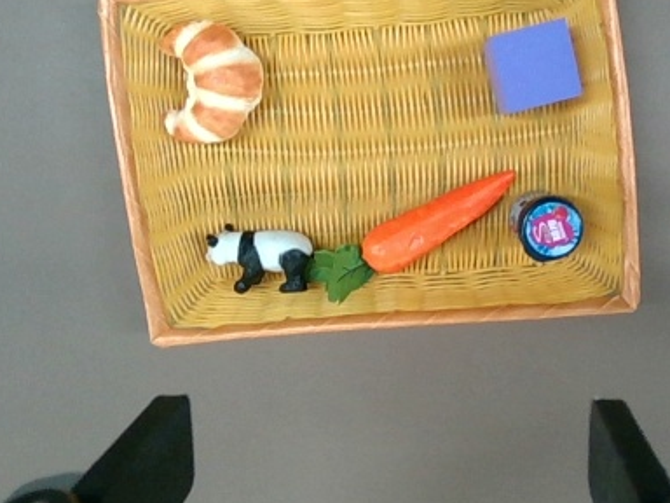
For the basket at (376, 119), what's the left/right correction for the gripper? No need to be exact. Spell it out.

left four centimetres

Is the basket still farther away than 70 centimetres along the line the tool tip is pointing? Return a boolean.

false

